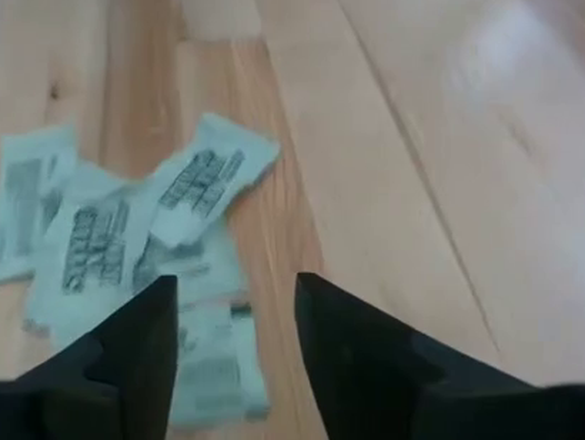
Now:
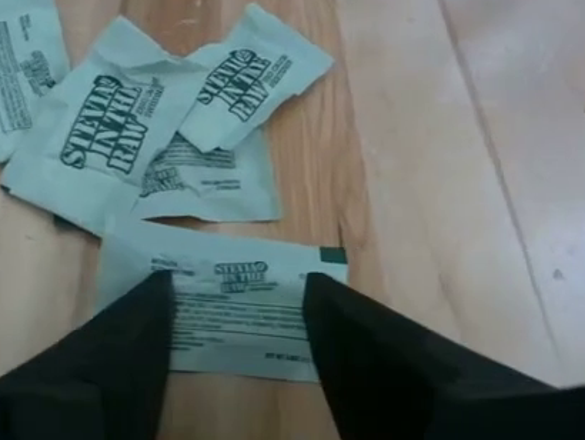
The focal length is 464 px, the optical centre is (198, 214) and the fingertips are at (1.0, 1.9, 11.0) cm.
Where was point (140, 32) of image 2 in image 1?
[101, 170]
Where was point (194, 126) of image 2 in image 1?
[162, 230]
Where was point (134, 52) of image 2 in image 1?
[100, 186]
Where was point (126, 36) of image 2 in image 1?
[90, 177]
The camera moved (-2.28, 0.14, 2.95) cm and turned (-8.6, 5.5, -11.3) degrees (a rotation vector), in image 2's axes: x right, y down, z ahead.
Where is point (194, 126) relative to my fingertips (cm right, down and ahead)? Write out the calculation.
Same point in image 1: (162, 230)
Lens distortion: small
With the camera's turn undone = (162, 230) rotated by (8.6, -5.5, 11.3) degrees = (121, 148)
Parallax in x = 121 − 194 = -73 px
Pixels from centre = 121 − 198 = -77 px
Depth = (focal length × move right − pixels from centre × move ahead) ÷ parallax = (464 × (-2.28) − (-77) × 2.95) ÷ (-73) = (-1057.92 − (-227.15)) ÷ (-73) = -830.77 ÷ (-73) = 11.4 cm
Right of the camera = (x − centre x) × depth ÷ focal length = (194 − 198) × 11.4 ÷ 464 = -0.1 cm
Down from the camera = (y − centre y) × depth ÷ focal length = (126 − 214) × 11.4 ÷ 464 = -2.2 cm
Offset = (right, down, depth) − fingertips = (-0.1, -2.2, 11.4) − (1.0, 1.9, 11.0) = (-1.1, -4.1, 0.4) cm
Is that point where the fingertips would close? no
